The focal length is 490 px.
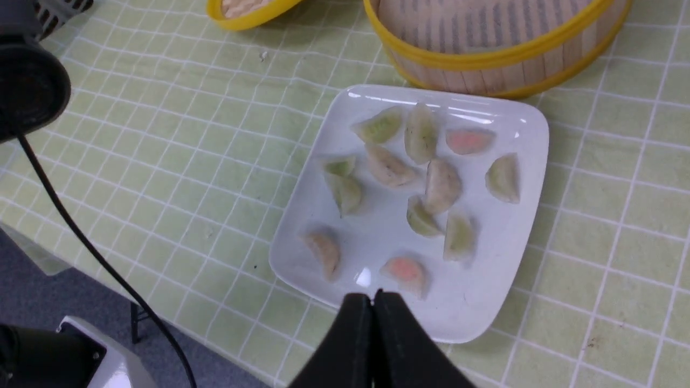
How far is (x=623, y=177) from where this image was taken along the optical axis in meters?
0.423

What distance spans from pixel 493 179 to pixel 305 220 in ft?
0.642

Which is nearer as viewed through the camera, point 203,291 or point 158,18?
point 203,291

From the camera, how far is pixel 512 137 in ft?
1.511

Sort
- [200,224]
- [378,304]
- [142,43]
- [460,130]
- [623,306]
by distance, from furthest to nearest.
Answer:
[142,43] > [200,224] > [460,130] > [623,306] > [378,304]

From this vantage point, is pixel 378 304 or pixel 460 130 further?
pixel 460 130

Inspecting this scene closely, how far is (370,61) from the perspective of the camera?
1.875 feet

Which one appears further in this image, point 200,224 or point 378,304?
point 200,224

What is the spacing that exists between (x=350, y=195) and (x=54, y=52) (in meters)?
0.654

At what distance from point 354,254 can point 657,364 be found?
26.5cm

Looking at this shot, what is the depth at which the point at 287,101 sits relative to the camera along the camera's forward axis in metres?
0.596

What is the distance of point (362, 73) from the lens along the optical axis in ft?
1.869

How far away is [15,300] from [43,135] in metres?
1.257

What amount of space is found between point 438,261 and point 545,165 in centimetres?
12.6

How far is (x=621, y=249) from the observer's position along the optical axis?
1.323ft

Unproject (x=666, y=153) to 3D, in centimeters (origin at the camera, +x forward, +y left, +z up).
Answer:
(41.7, -26.4, 4.2)

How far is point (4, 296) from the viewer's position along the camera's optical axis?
1724 mm

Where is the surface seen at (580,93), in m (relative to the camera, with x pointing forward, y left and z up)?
(0.463, -0.212, 0.103)

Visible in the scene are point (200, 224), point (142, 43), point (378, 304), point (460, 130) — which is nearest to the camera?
point (378, 304)

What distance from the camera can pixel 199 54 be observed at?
691 mm

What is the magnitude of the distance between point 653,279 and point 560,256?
69mm

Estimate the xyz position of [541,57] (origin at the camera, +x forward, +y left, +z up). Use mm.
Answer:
(435, -164, 129)

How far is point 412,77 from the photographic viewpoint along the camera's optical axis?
0.520 metres
